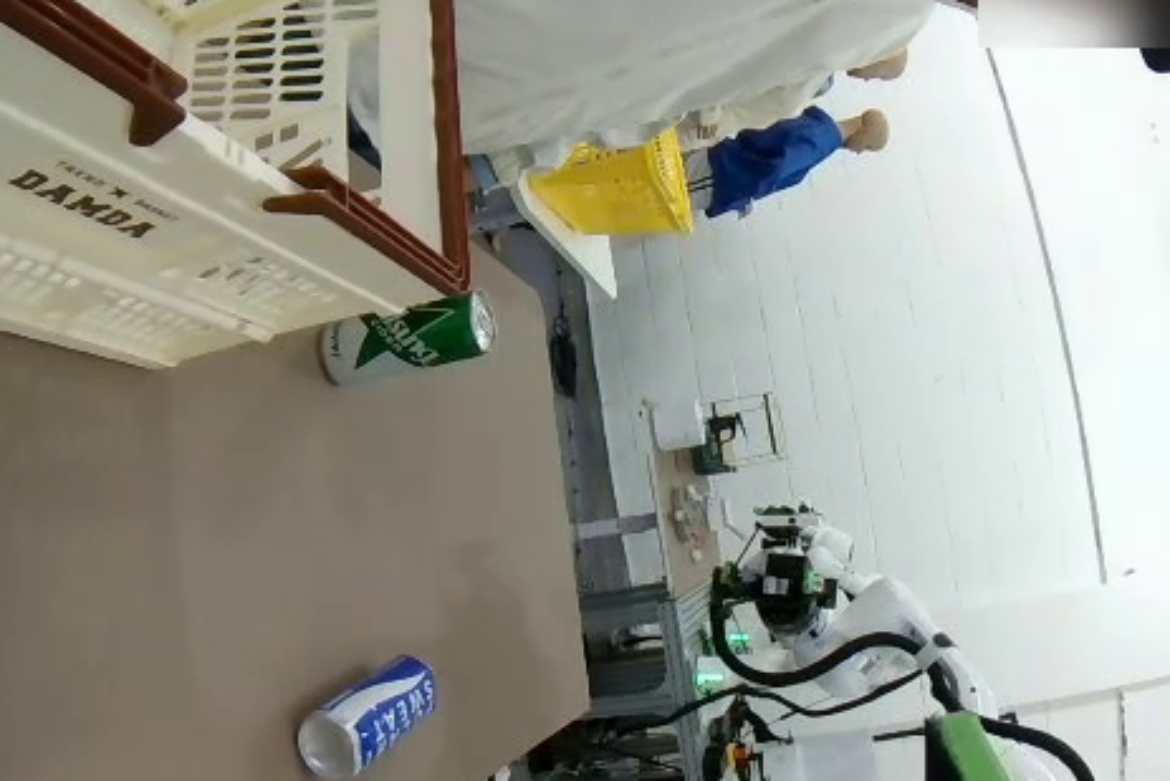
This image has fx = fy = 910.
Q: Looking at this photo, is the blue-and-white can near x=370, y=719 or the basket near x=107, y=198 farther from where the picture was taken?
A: The blue-and-white can.
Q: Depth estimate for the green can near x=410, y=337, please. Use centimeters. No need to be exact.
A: 67 cm.
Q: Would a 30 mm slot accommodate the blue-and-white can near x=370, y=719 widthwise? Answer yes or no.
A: No.
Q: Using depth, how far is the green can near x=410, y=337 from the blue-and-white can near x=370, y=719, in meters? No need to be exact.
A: 0.28 m.
